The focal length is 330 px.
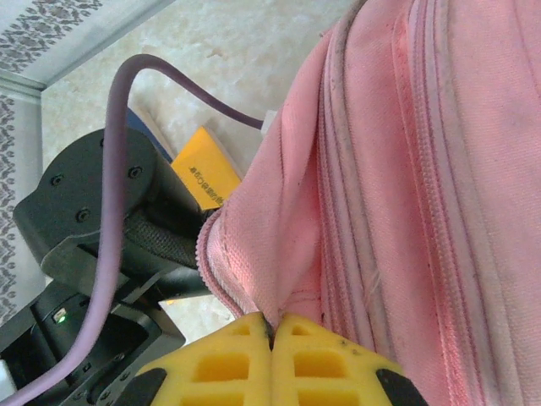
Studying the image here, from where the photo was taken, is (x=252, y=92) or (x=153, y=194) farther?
(x=252, y=92)

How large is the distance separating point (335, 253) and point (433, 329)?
42mm

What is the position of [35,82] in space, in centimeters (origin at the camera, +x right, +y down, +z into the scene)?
(-52.6, -27.7, 73.4)

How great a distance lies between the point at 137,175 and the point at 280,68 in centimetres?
30.4

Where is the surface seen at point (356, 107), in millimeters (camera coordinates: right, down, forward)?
(32, -37, 125)

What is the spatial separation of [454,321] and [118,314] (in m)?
0.152

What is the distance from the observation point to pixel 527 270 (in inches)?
4.23

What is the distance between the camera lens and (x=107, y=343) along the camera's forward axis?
0.178 meters

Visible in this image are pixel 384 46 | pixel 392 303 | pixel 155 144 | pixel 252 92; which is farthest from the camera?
pixel 155 144

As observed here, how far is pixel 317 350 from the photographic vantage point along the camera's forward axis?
2.86 inches

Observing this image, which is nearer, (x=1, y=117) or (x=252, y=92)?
(x=252, y=92)

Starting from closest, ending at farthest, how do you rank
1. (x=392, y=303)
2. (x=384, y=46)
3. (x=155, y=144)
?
1. (x=392, y=303)
2. (x=384, y=46)
3. (x=155, y=144)

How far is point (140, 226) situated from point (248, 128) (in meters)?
0.297

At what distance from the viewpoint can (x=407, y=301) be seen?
0.368 ft

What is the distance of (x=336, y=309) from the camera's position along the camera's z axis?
11.6 centimetres

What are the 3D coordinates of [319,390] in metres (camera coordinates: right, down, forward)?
(0.009, 0.033, 0.060)

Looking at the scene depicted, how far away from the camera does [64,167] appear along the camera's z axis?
0.148 metres

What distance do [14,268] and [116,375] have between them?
0.690 metres

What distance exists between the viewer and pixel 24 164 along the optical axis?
0.734 meters

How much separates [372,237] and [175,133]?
16.78 inches

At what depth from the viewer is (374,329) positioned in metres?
0.111

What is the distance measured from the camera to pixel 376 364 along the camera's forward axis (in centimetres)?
6.6

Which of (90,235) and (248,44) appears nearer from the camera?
(90,235)
